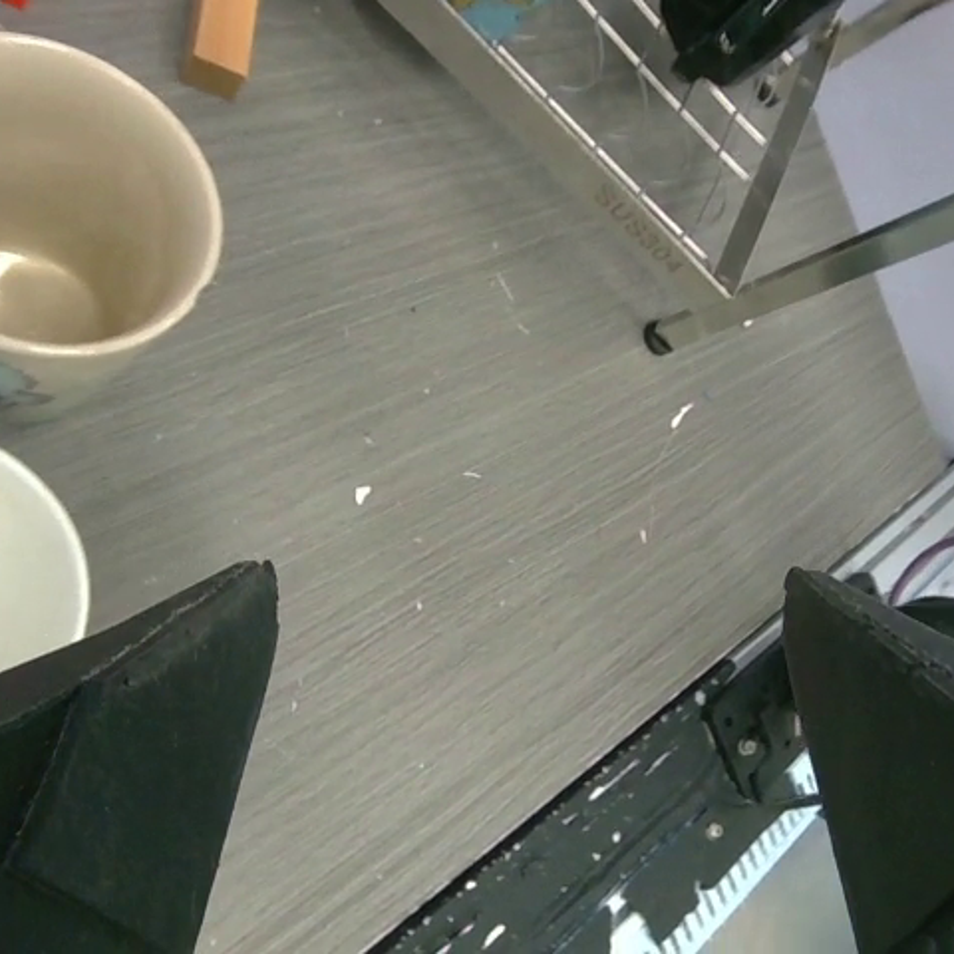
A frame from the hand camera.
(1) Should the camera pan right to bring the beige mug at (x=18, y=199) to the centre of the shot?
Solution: No.
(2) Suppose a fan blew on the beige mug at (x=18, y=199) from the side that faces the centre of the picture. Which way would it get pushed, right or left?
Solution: Left.
